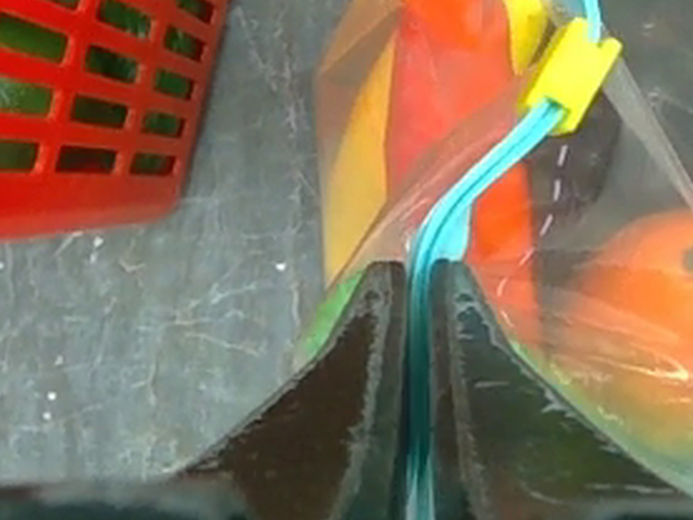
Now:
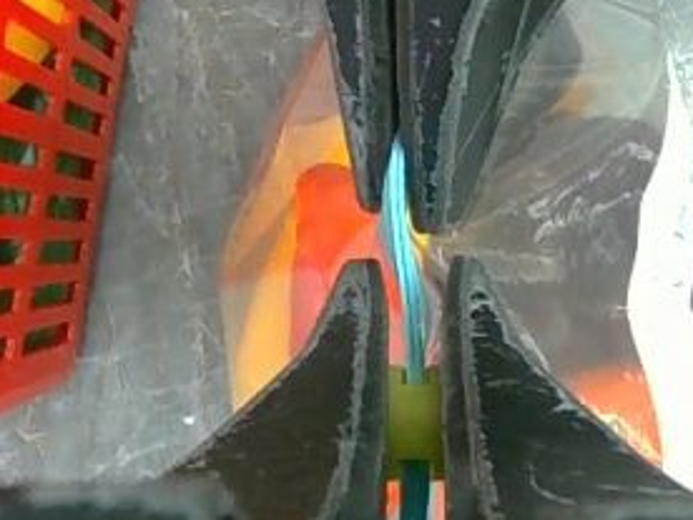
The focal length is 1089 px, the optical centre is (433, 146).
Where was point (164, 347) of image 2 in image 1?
[263, 195]
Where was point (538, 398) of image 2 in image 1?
on the gripper
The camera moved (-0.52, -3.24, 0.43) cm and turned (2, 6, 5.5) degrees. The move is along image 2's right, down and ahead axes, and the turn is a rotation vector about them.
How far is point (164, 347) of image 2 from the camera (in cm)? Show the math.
Same point in image 1: (263, 195)
Lens distortion: small
Without the rotation = (263, 195) rotated by (-2, -6, -5.5) degrees = (151, 257)
Disparity in y = 257 - 347 = -90 px
Pixels from centre = 257 - 146 = 111 px
Depth = (focal length * move down - pixels from centre * move ahead) / disparity = (1089 * (-3.24) - 111 * 0.43) / (-90) = (-3528.36 - 47.73) / (-90) = -3576.09 / (-90) = 39.7 cm
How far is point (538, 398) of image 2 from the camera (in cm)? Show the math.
Same point in image 1: it moves with the camera, so can't triangulate
Depth: about 9.6 cm
